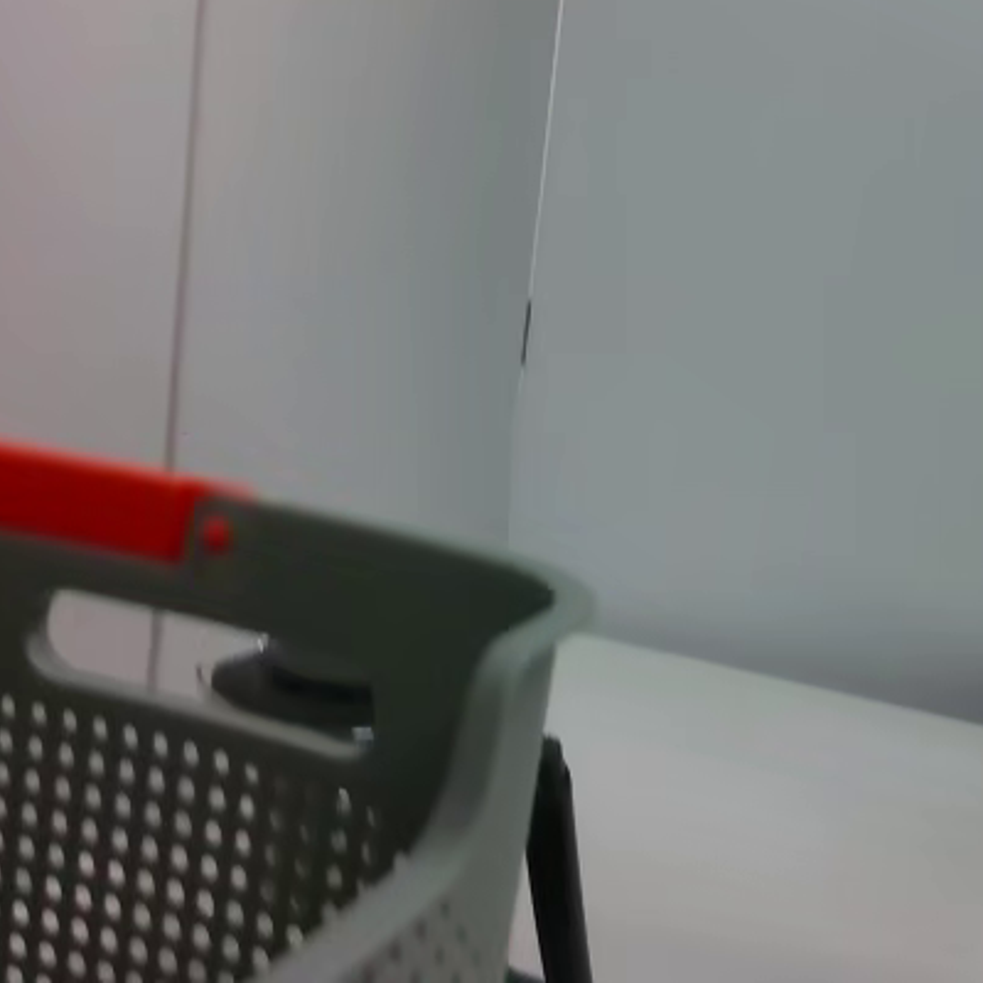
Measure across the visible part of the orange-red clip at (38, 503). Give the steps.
Physical span ~ 2.4 cm
Edges: (33, 534), (48, 449)
Apparent span = sqrt((48 - 33)**2 + (534 - 449)**2) = 86 px
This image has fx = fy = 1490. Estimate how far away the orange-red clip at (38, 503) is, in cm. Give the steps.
Distance from the camera = focal length * physical span / apparent span = 1490 * 2.4 / 86 = 41.6 cm
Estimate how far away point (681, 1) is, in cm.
90.6
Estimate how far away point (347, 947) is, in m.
0.248
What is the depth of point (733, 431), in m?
0.935
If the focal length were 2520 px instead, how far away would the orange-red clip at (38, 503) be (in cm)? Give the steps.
Distance from the camera = focal length * physical span / apparent span = 2520 * 2.4 / 86 = 70.3 cm
